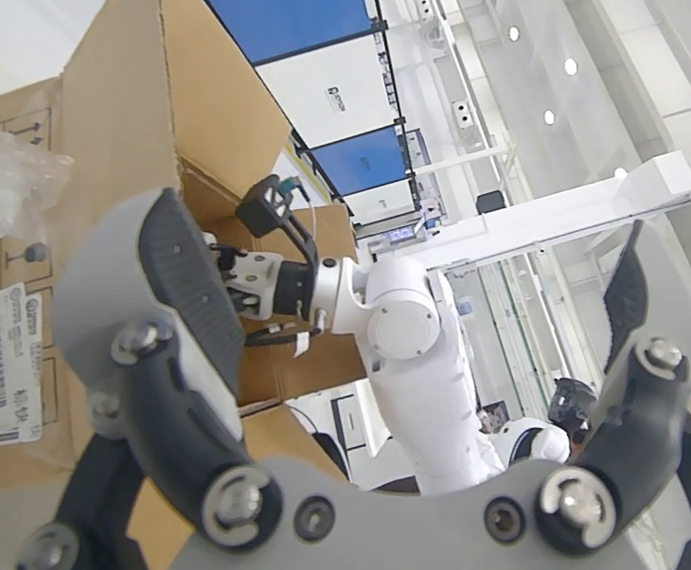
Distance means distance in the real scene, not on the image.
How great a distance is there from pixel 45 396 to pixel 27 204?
0.343 feet

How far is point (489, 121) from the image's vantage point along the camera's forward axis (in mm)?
7079

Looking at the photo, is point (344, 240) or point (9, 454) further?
point (344, 240)

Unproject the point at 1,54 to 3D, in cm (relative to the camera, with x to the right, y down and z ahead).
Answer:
(-96.6, -63.4, 125.4)

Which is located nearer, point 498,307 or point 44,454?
point 44,454

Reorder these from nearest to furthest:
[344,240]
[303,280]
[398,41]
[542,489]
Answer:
[542,489] < [303,280] < [344,240] < [398,41]

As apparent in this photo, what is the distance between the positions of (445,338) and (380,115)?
12.359 ft

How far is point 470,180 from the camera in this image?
714.1 cm

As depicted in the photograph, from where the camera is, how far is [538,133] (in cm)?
685.9

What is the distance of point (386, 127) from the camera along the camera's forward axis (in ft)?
13.51

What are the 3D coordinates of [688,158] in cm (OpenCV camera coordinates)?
(355.4, -125.8, 408.4)

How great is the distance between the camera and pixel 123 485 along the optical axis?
0.09 meters

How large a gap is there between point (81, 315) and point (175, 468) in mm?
34

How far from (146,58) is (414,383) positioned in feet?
1.26

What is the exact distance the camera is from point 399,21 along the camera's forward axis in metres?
6.76

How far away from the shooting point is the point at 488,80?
7040 millimetres

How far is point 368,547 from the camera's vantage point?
6.4 cm

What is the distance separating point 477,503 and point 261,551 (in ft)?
0.10

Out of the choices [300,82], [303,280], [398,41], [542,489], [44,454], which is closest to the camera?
[542,489]

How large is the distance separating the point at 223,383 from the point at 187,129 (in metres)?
0.37

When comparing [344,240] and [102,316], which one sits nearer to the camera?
[102,316]

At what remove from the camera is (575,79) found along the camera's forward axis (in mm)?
5478

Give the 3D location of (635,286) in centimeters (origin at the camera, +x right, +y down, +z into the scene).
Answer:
(6.4, 0.1, 9.4)
